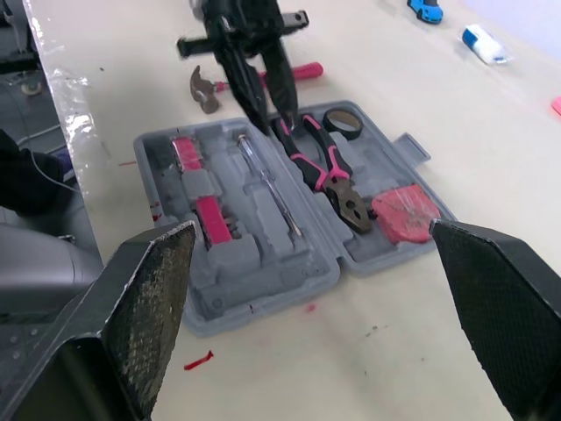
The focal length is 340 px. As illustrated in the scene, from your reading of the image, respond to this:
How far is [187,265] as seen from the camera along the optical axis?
0.093 meters

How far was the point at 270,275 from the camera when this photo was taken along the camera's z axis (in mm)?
260

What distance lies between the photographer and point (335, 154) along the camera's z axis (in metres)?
0.338

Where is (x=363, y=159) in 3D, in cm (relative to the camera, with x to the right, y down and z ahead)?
(8.6, -5.3, 35.7)

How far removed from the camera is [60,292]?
1.289 ft

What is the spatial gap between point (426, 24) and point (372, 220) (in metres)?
0.526

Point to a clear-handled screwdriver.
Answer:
[267, 181]

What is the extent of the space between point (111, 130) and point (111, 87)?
0.262 feet

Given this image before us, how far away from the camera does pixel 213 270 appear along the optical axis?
0.830 feet

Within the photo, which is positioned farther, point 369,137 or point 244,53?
point 369,137

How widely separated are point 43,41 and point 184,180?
0.323 meters

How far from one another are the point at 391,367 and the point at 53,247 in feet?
1.237

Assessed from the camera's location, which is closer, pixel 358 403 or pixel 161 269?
pixel 161 269

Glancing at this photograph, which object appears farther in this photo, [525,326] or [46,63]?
[46,63]

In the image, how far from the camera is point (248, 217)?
29.0cm

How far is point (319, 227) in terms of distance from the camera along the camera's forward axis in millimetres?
287

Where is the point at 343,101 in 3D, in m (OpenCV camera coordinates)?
(0.073, -0.126, 0.398)

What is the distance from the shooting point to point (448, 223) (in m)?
0.096
